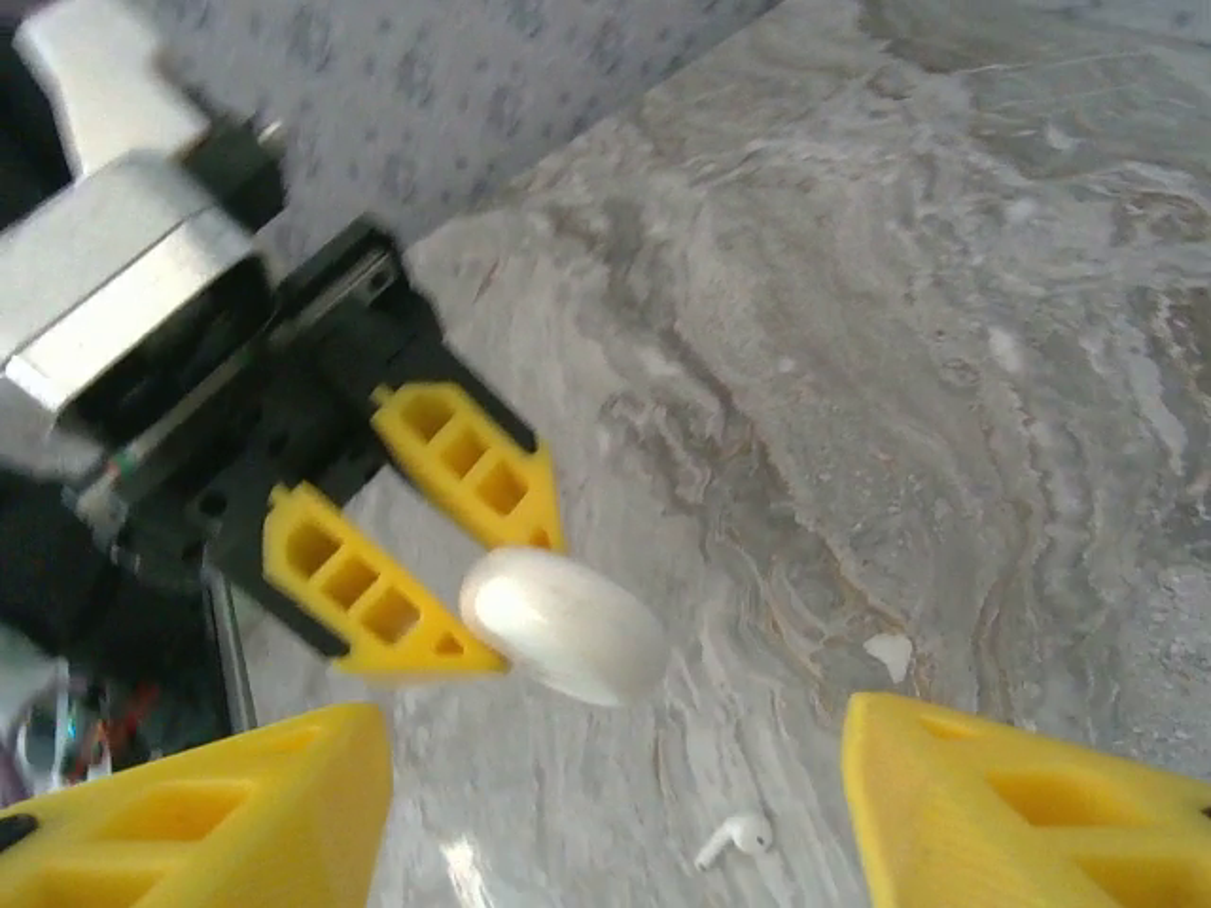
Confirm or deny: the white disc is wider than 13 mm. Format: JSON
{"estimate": true}
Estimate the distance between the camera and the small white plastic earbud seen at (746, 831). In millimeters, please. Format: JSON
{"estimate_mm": 293}
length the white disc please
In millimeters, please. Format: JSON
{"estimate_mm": 46}
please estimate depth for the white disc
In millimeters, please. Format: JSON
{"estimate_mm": 144}
